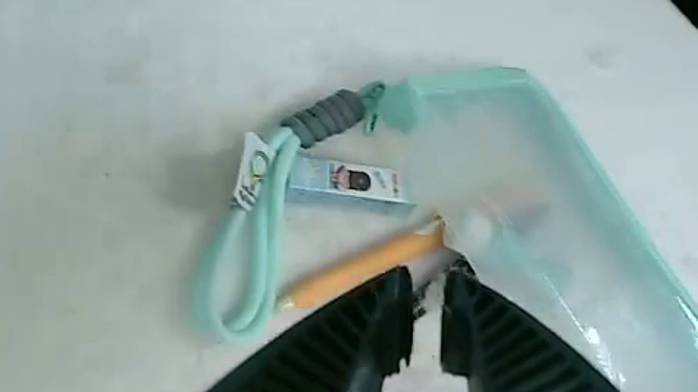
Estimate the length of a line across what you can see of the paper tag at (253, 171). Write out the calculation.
Actual size ≈ 3.0 cm
Endpoints: (246, 208), (260, 138)
Apparent size = √((260 − 246)² + (208 − 138)²) = 71 px
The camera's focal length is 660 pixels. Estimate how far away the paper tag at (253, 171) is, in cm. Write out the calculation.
Depth = focal length × actual size / apparent size = 660 × 3.0 / 71 = 27.9 cm
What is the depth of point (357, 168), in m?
0.296
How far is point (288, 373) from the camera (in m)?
0.101
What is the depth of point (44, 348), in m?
0.226
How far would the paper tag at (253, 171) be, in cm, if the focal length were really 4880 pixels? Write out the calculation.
Depth = focal length × actual size / apparent size = 4880 × 3.0 / 71 = 206.2 cm
